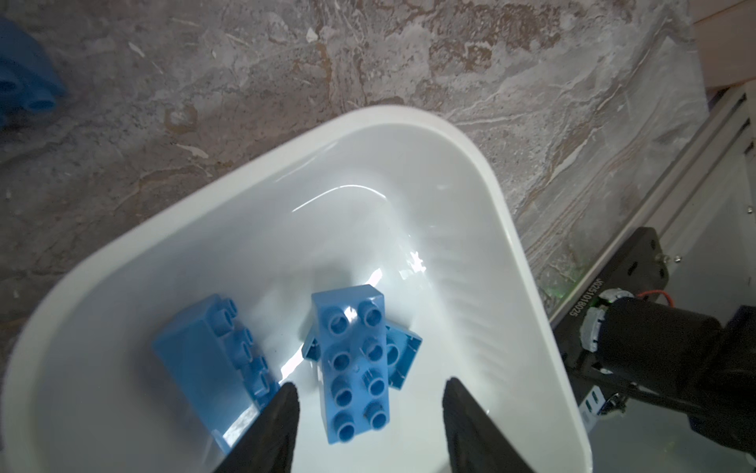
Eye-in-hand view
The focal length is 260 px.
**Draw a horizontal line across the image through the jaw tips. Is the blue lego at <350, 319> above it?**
Yes.

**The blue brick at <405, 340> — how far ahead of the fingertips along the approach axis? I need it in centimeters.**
5.7 cm.

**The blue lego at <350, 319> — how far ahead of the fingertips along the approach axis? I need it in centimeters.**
3.2 cm.

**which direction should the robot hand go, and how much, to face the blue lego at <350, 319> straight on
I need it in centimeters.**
Left by 0.8 cm / up by 0.5 cm.

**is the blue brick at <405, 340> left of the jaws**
No.

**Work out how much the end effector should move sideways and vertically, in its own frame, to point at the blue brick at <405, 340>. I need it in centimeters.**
Right by 2.3 cm / down by 3.3 cm.

